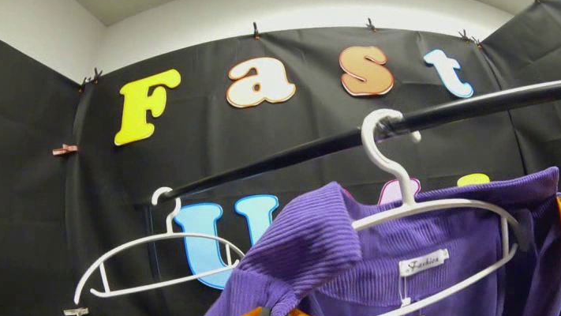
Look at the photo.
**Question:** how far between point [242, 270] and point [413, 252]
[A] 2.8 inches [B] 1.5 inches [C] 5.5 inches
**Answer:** [C] 5.5 inches

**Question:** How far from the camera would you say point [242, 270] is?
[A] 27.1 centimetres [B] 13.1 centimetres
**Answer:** [B] 13.1 centimetres

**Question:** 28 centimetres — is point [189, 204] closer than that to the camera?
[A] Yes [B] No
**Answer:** [B] No

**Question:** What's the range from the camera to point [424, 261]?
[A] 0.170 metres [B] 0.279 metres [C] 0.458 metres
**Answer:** [A] 0.170 metres

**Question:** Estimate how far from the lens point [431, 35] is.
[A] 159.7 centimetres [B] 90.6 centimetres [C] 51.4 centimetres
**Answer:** [B] 90.6 centimetres

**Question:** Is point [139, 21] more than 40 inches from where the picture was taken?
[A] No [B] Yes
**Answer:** [B] Yes

